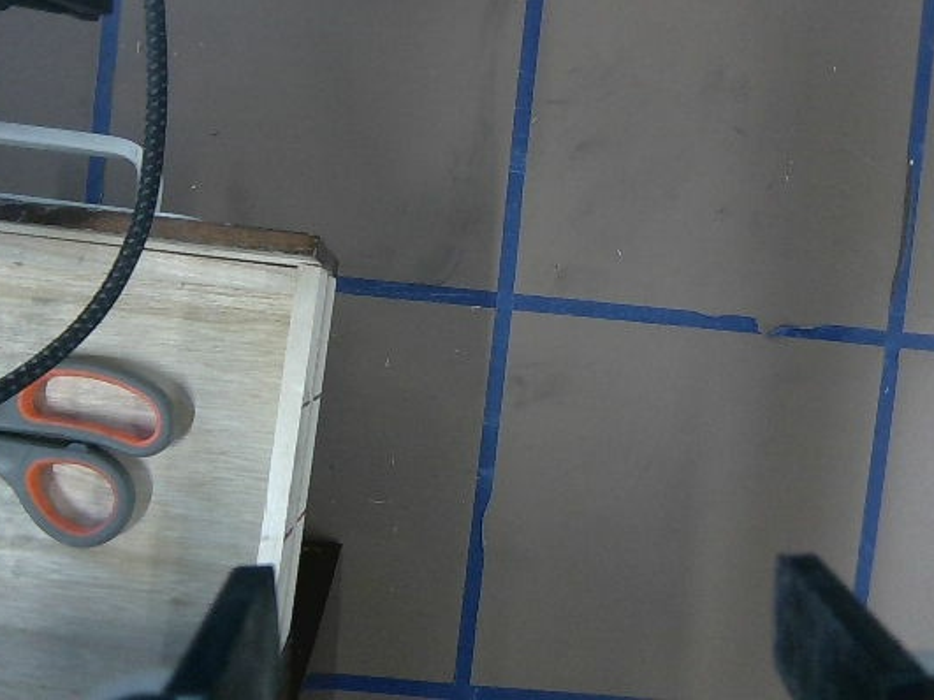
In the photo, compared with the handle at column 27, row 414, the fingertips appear lower.
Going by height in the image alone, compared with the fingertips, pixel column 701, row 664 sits lower.
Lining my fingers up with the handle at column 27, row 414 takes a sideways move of 8 inches left.
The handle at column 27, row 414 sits 14 inches from the camera.
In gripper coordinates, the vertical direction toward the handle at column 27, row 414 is down.
